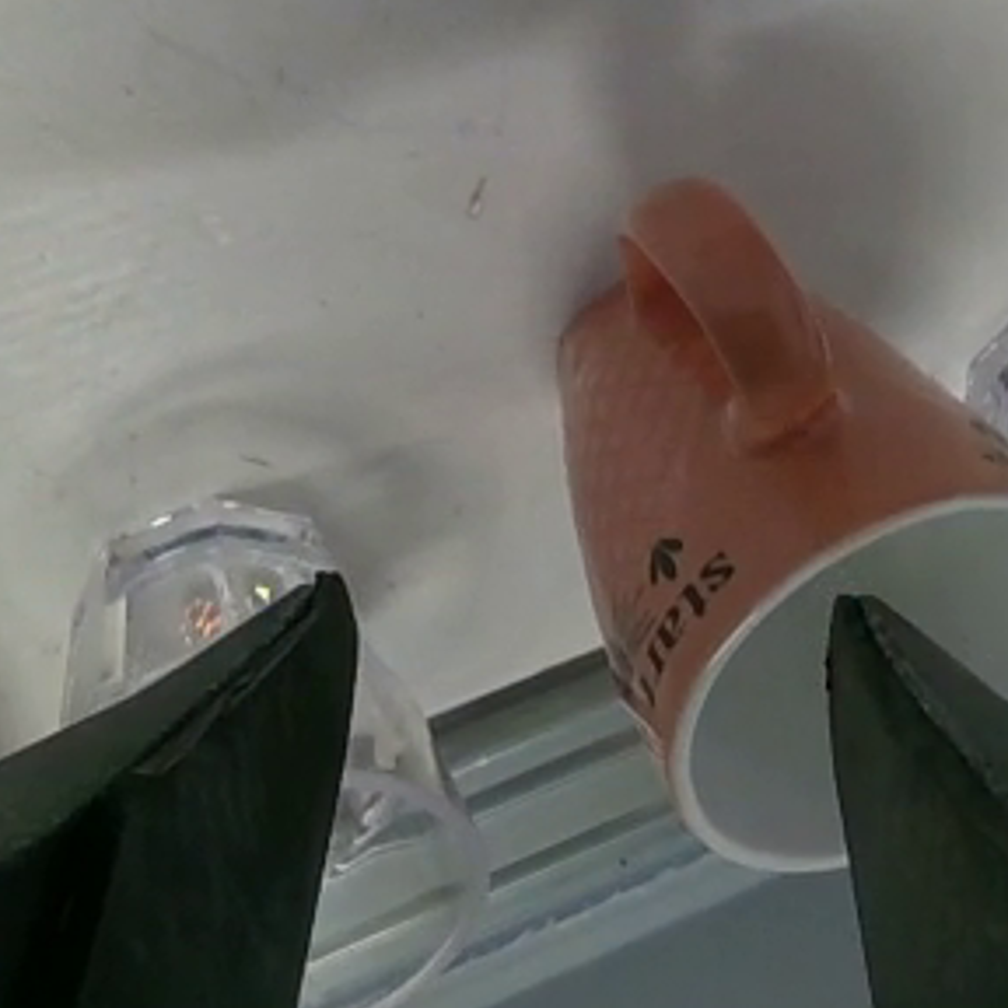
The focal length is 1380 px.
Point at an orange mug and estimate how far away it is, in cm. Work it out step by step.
Position in the image: (768, 470)
Edge pixels: (627, 702), (929, 380)
Size in the image = √((929 − 627)² + (702 − 380)²) = 441 px
Physical size ≈ 6.1 cm
Distance from the camera = focal length × physical size ÷ size in the image = 1380 × 6.1 ÷ 441 = 19.1 cm
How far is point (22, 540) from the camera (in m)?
0.224
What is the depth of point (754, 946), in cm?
37.6
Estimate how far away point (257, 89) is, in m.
0.195
